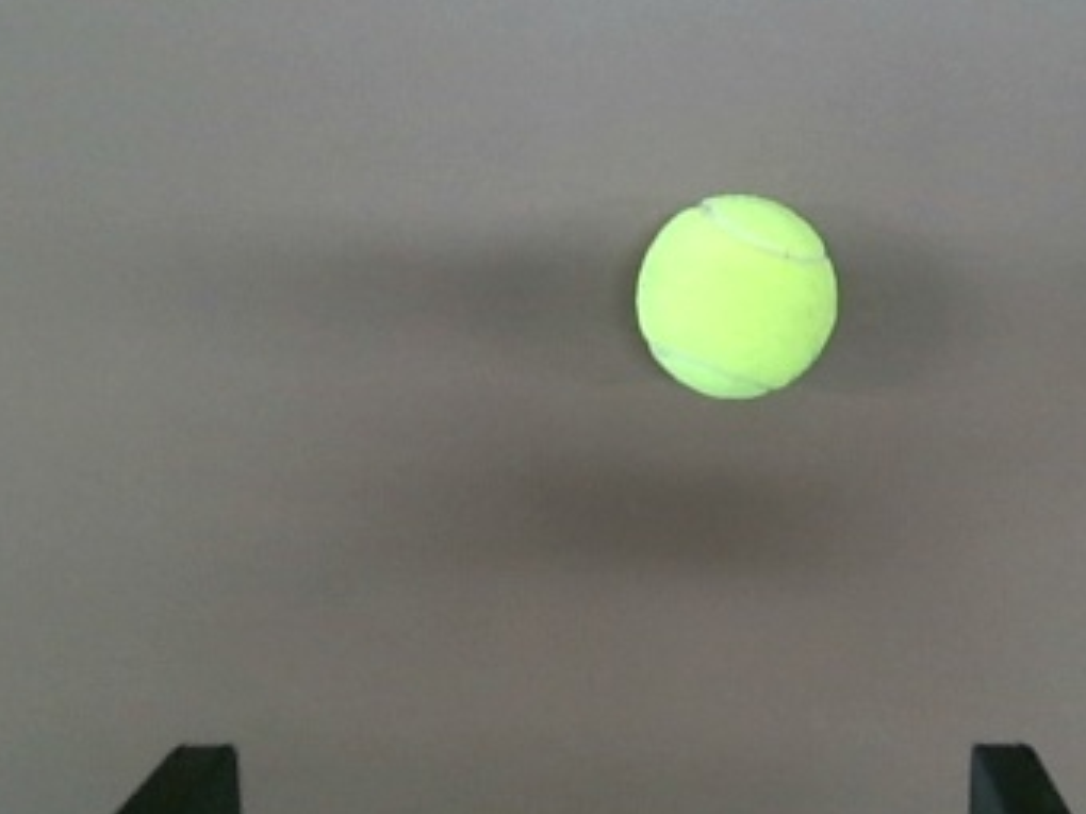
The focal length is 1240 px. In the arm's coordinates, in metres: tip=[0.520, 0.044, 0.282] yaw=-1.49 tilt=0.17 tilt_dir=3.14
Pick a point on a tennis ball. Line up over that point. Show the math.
Tennis ball: pixel (736, 298)
Going straight down, the gripper lands at: (664, 300)
Error right in the image ≈ 0.022 m
Error up in the image ≈ 0.002 m
Image right, in the arm's axes = (cos(yaw), sin(yaw)) = (cos(-1.49), sin(-1.49)) = (0.081, -0.997)
Image up, in the arm's axes = (-sin(yaw), cos(yaw)) = (0.997, 0.081)
Move = error right × image right + error up × image up = 0.022 × (0.081, -0.997) + 0.002 × (0.997, 0.081) = (0.004, -0.022) m
Target = tip + move = (0.520, 0.044) + (0.004, -0.022) = (0.524, 0.022) m
Distance to move = √(0.004² + (-0.022)²) = 0.022 m
Lined up already (within 0.02 m)? 0.022 ≥ 0.02, so no
